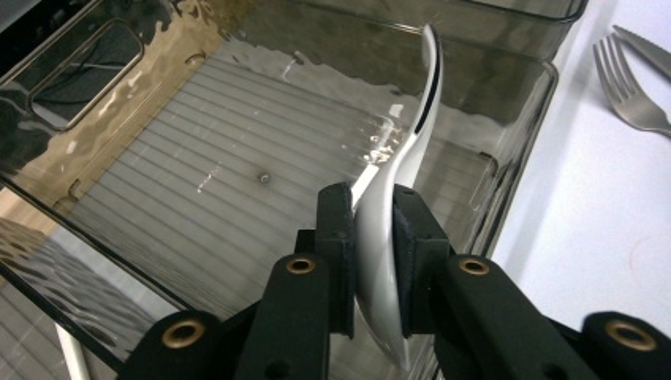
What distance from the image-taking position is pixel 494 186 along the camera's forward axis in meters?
0.198

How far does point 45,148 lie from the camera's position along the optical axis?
0.216 m

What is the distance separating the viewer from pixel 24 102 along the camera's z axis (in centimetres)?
19.9

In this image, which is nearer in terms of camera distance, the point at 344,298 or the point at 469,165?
the point at 344,298

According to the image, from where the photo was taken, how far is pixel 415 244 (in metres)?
0.075

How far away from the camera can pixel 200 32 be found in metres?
0.268

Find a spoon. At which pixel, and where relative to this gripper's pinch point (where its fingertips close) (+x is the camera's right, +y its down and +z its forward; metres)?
[377, 228], offset (0.002, 0.003, -0.019)

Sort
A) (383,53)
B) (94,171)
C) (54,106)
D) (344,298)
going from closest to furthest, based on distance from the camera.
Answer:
(344,298), (383,53), (54,106), (94,171)

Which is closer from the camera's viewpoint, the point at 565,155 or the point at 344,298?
the point at 344,298

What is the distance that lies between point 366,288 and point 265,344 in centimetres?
4.3

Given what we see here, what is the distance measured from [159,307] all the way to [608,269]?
0.243 metres

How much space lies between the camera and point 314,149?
22.8cm

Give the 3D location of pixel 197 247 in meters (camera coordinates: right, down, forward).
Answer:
(-0.085, 0.035, 0.210)

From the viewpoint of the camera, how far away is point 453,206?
0.199 metres

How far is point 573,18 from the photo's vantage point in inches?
5.93

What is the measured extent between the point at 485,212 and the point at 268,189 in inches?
5.13

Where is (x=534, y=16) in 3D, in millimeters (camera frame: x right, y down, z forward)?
(89, -78, 153)

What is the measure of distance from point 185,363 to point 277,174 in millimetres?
177
